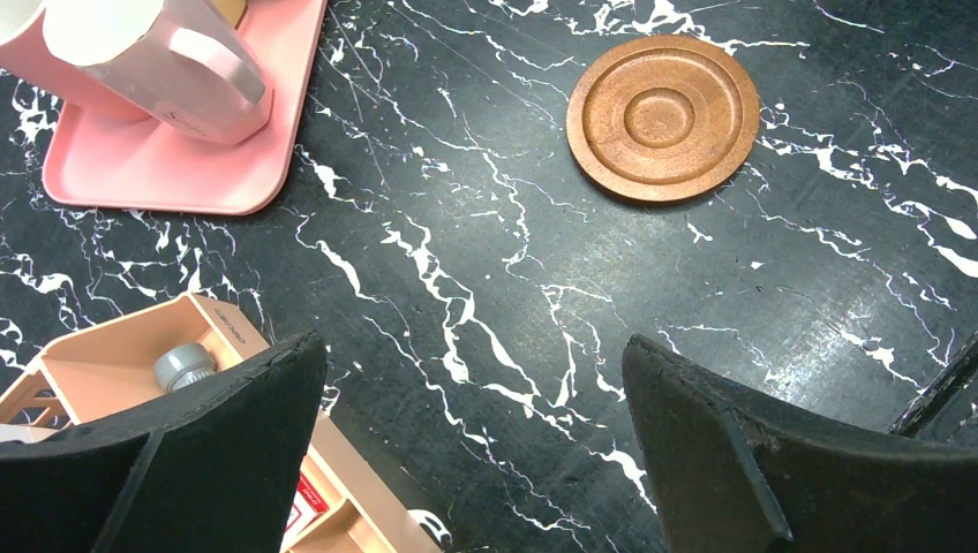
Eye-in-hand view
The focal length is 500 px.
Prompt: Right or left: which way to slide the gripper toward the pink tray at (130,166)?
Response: left

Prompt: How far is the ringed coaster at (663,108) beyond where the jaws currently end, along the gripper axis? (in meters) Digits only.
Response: 0.189

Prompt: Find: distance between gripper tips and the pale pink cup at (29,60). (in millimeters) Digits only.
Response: 358

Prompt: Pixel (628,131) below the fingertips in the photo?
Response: no

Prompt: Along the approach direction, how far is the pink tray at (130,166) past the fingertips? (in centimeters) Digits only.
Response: 23.6

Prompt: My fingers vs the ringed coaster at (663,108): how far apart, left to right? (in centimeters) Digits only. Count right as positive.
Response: 11.3

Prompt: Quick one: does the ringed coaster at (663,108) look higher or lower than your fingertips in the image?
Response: higher

